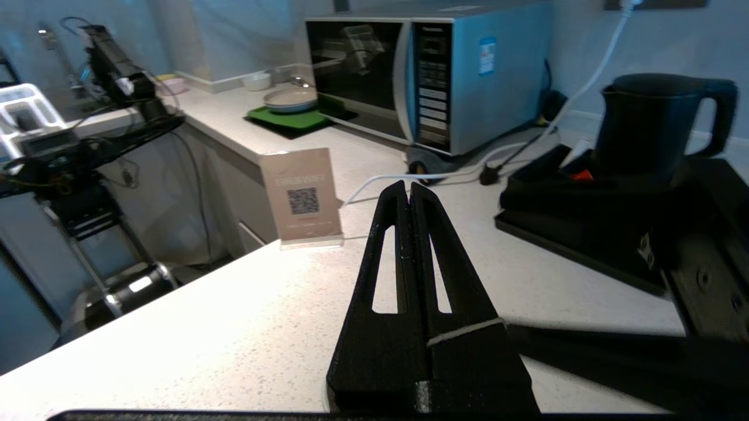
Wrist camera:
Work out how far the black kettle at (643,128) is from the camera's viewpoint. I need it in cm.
Estimated at 56.3 centimetres.
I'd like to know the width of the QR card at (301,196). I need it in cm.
roughly 10.1 centimetres
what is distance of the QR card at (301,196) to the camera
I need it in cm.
Approximately 57.5 centimetres.
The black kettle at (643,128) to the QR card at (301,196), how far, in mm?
Roughly 523 millimetres.
